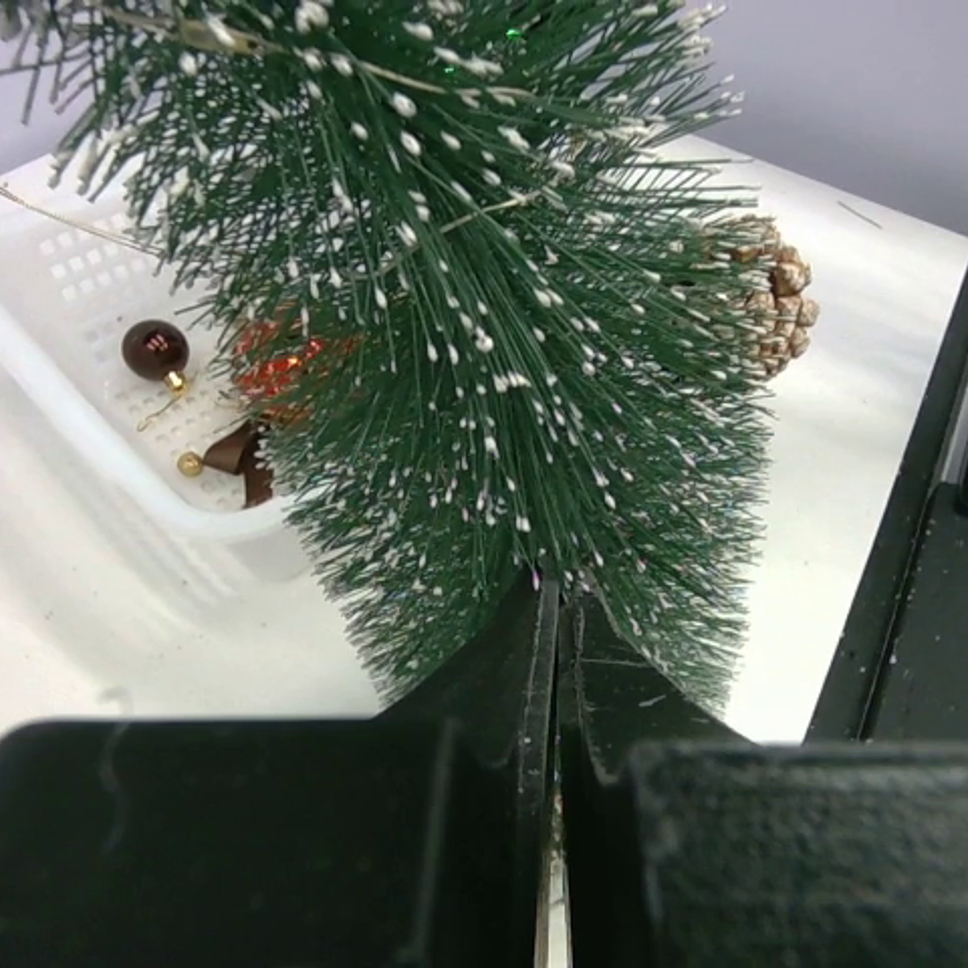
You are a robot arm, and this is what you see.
the dark bauble span across:
0.038 m.
the tree camera depth:
0.105 m.
direct distance the dark bauble at x=158, y=351–the tree at x=416, y=200:
0.430 m.
